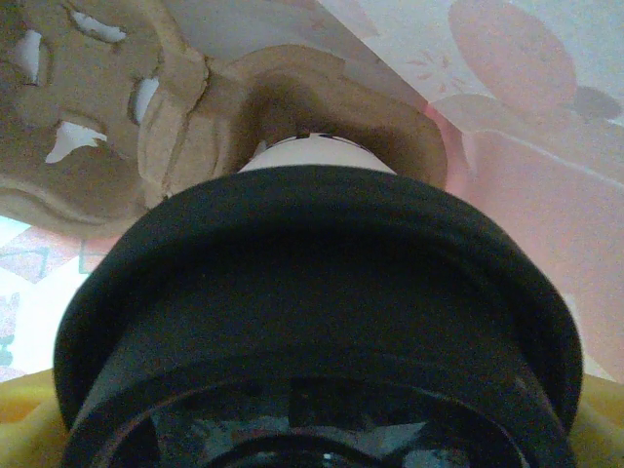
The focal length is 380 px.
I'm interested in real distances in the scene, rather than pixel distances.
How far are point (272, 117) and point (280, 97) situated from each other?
0.035ft

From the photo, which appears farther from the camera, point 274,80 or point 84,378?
point 274,80

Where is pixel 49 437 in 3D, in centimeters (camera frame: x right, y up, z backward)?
(-4.2, -3.2, -6.1)

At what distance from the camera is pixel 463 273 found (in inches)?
2.41

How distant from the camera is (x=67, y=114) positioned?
0.179 m

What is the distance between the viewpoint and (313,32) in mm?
169

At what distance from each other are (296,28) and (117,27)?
0.077 m

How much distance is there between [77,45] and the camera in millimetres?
165

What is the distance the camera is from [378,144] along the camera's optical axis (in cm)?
17.4

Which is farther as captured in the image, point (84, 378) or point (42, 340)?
point (42, 340)

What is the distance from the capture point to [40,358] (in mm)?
244

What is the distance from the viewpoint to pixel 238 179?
6.1 centimetres

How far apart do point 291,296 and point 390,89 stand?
0.522ft

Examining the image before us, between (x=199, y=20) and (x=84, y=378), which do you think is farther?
(x=199, y=20)

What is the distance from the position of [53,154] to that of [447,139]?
0.640 feet

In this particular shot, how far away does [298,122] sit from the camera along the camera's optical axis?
0.579 feet

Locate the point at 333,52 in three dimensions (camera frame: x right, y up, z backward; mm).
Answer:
(11, 83, -173)
